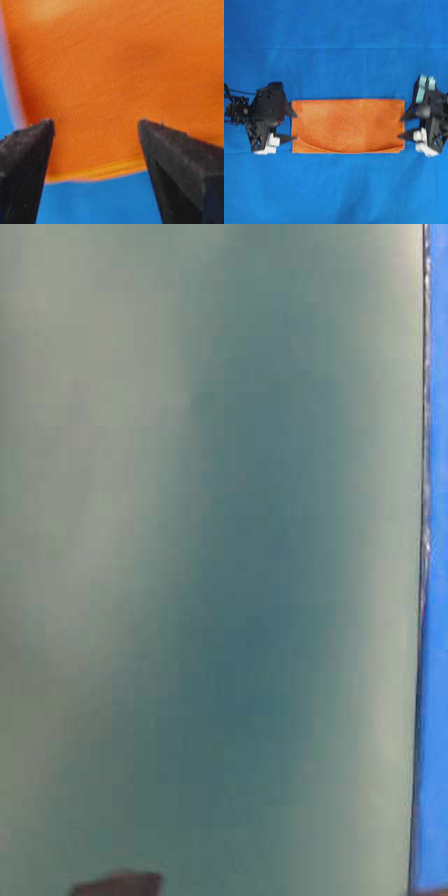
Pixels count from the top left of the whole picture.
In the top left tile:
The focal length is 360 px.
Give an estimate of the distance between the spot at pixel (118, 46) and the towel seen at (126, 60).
They're about 1.0 centimeters apart.
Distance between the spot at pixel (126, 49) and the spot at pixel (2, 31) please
About 8.6 centimeters apart.
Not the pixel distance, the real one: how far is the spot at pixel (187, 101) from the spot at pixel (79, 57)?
Around 7.1 centimeters.
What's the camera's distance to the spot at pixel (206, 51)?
It's roughly 21.3 centimeters from the lens.
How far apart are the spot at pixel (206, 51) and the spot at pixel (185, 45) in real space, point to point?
It's about 1.2 centimeters.
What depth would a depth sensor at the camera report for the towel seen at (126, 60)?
22.1 centimeters from the camera.
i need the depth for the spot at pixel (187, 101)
Estimated at 21.5 centimeters.
